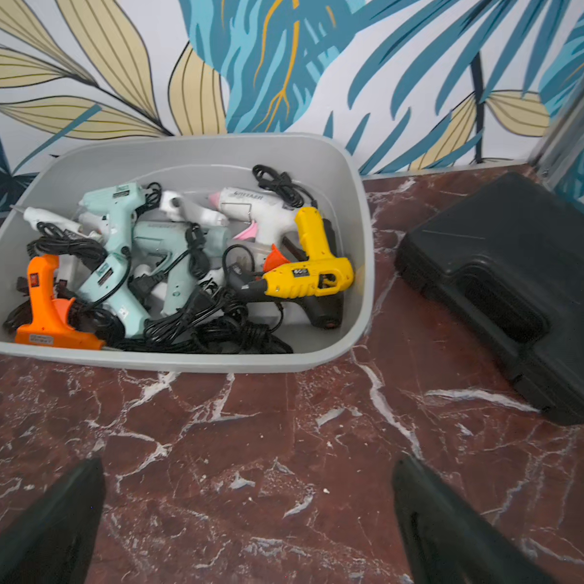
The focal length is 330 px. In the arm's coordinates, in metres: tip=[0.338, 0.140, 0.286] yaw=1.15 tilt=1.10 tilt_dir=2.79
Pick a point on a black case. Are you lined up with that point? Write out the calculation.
Black case: pixel (583, 313)
Where the gripper would land, going straight down: (280, 524)
Gap right in the picture ≈ 0.301 m
Gap up in the picture ≈ 0.157 m
Picture right, in the arm's axes = (cos(yaw), sin(yaw)) = (cos(1.15), sin(1.15)) = (0.408, 0.913)
Picture up, in the arm's axes = (-sin(yaw), cos(yaw)) = (-0.913, 0.408)
Move = gap right × picture right + gap up × picture up = 0.301 × (0.408, 0.913) + 0.157 × (-0.913, 0.408) = (-0.021, 0.339) m
Goal = tip + move = (0.338, 0.140) + (-0.021, 0.339) = (0.317, 0.479) m
Length of the move = √((-0.021)² + 0.339²) = 0.340 m
Lined up (within 0.02 m)? 0.340 ≥ 0.02, so no
